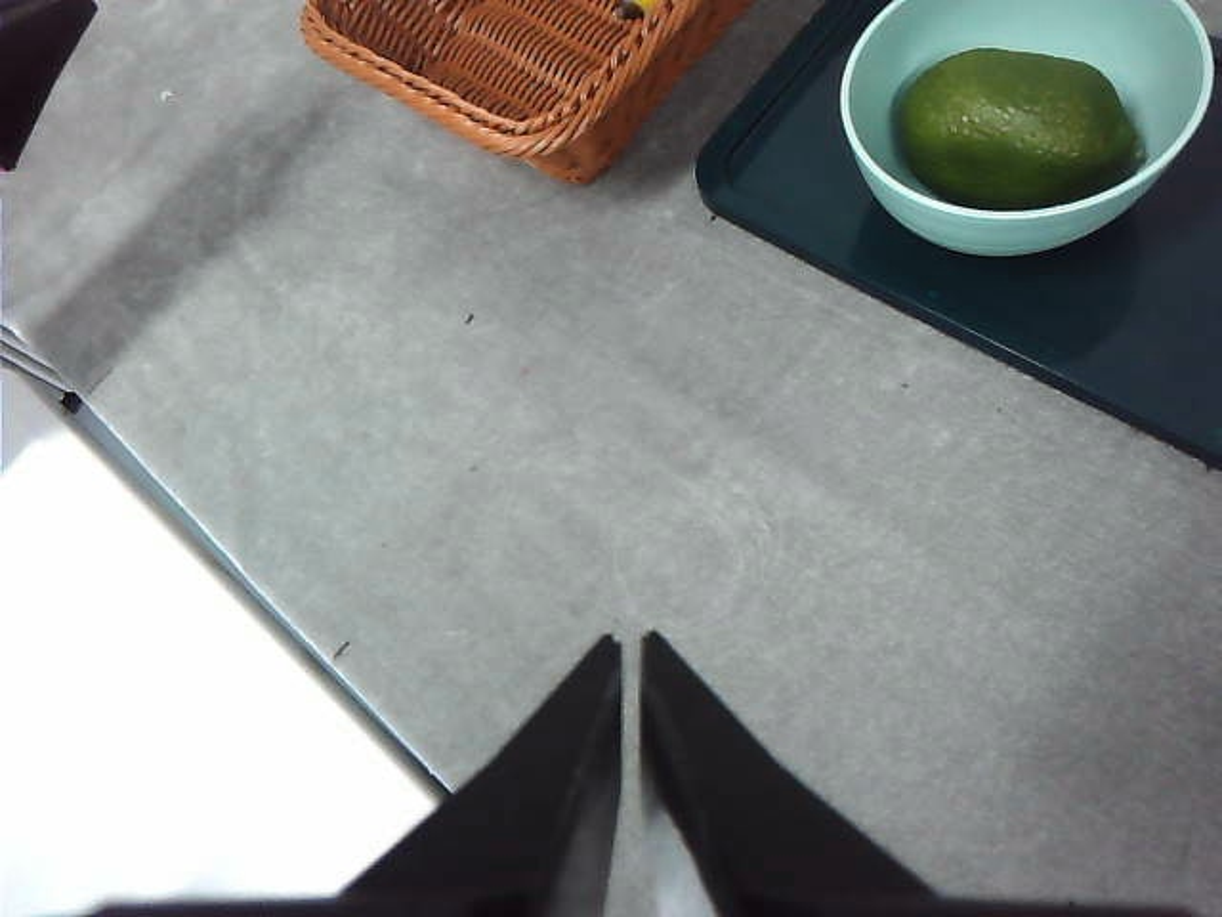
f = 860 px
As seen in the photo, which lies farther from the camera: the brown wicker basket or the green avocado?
the brown wicker basket

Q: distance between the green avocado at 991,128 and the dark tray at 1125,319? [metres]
around 0.085m

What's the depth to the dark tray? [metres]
around 0.317m

